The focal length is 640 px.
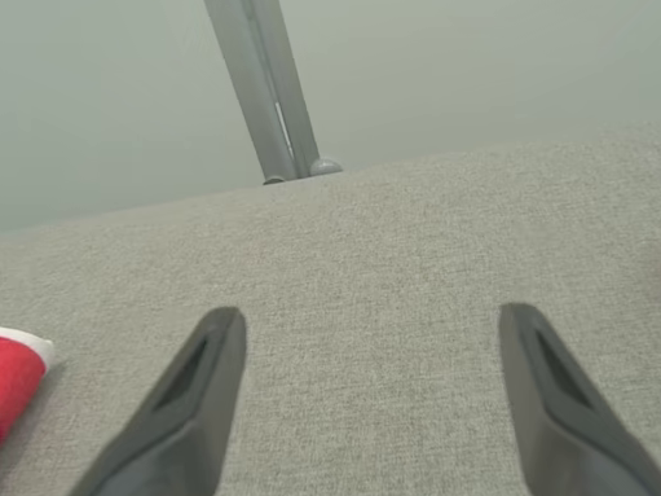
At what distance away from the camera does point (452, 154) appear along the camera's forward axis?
1.333 feet

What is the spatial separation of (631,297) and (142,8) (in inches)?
22.09

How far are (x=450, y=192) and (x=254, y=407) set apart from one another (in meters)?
0.176

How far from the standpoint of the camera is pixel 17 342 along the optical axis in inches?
10.99

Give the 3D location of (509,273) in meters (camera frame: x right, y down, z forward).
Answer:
(0.081, 0.012, 0.284)

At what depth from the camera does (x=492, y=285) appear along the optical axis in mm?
280

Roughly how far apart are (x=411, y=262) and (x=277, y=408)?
0.103 meters

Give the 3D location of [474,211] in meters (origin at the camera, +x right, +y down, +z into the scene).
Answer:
(0.077, -0.019, 0.337)

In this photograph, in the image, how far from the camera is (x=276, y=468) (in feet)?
0.736

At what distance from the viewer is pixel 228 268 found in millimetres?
342

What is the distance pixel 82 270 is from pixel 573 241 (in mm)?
277

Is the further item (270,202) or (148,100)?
(148,100)

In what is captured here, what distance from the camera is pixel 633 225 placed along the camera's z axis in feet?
0.971

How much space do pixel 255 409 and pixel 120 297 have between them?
0.131m

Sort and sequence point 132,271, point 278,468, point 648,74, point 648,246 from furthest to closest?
point 648,74
point 132,271
point 648,246
point 278,468

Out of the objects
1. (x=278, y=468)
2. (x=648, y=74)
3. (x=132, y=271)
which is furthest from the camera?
(x=648, y=74)

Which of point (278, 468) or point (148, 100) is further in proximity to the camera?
point (148, 100)

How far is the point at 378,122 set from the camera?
69.5 centimetres

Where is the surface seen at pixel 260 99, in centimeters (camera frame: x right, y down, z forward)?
(-7.4, -15.8, 68.7)

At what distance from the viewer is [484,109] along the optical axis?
66.9 centimetres

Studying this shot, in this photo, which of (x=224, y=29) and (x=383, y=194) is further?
(x=224, y=29)

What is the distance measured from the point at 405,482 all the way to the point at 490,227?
6.08 inches

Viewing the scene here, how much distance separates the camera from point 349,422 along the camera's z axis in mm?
233
